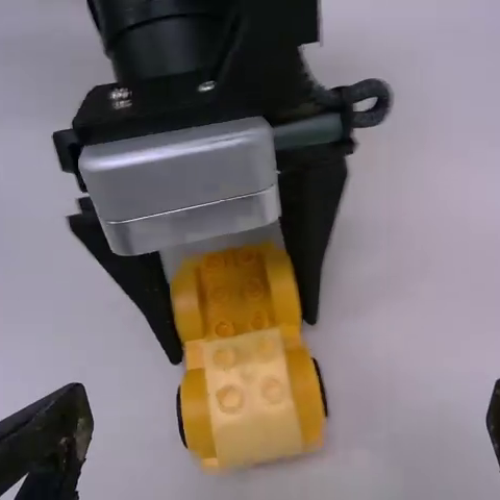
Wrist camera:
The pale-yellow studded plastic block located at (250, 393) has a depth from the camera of 15.3 cm.
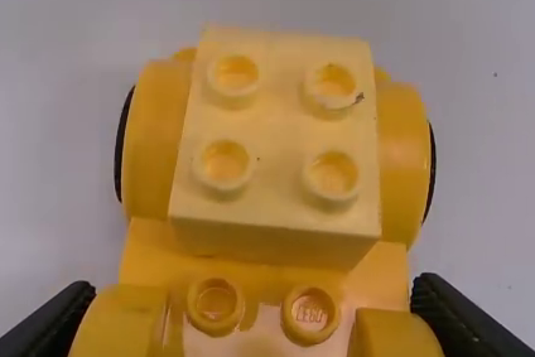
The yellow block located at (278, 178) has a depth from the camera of 7.5 cm.
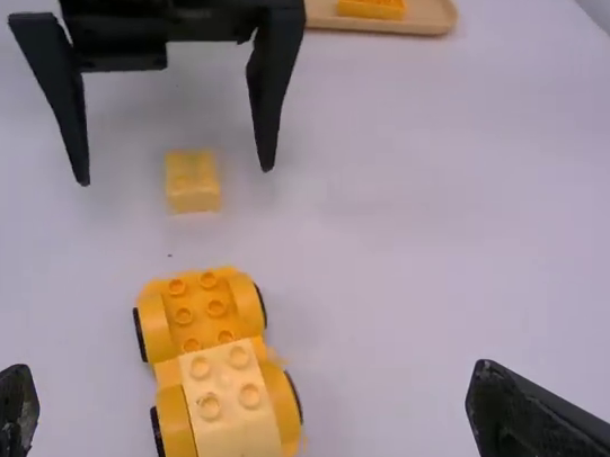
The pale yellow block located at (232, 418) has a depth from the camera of 16.7 cm.
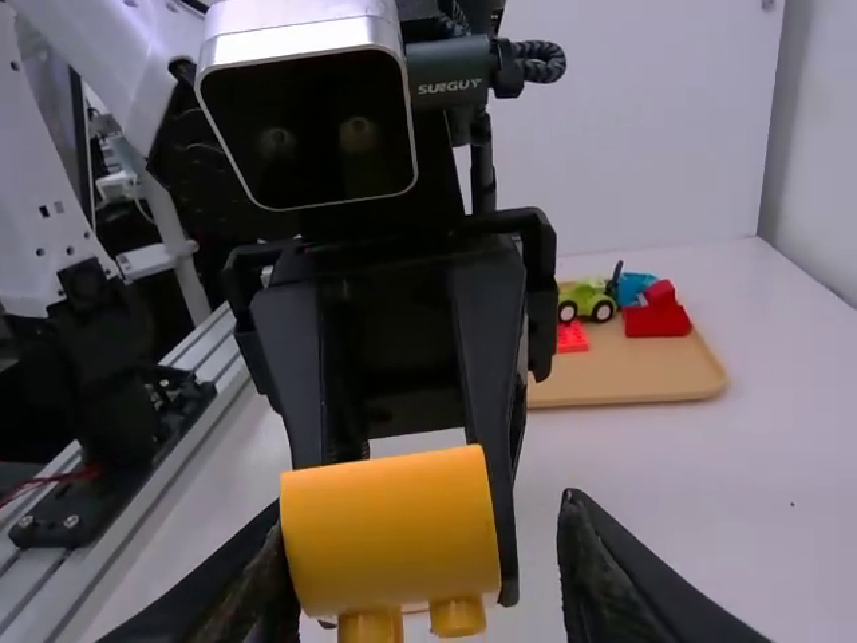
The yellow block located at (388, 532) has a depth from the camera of 8.1 cm.
